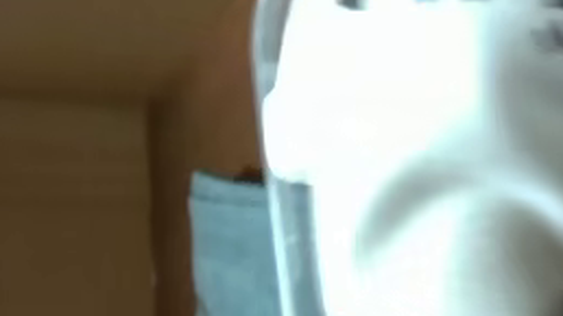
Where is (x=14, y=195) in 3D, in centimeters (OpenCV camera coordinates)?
(-25.6, 3.5, 71.5)

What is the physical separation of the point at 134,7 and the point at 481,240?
53.0cm

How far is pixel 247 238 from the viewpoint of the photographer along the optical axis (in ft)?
1.48

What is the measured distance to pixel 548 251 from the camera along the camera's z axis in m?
0.09

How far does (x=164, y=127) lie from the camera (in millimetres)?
734

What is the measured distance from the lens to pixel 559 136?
0.10 m

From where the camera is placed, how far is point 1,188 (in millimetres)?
711

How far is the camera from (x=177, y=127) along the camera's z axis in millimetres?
702

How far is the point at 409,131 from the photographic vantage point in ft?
0.35

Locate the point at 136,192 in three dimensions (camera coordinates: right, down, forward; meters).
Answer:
(-0.150, 0.036, 0.766)

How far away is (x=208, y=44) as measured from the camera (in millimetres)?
641

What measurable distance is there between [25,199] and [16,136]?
6.5cm

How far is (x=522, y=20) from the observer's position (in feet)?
0.34

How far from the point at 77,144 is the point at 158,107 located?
9.0 centimetres

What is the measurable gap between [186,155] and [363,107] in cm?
57.4

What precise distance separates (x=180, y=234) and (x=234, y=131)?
0.481 ft

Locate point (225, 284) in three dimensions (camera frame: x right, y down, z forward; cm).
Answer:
(-3.5, 8.4, 48.2)
